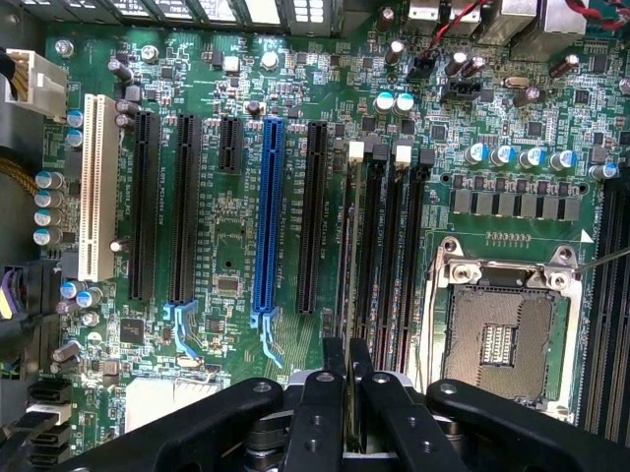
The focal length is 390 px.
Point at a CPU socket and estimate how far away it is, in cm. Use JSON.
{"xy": [502, 338], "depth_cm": 18.9}
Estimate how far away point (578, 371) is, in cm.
19.1
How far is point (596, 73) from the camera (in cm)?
18.3
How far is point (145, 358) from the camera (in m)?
0.196
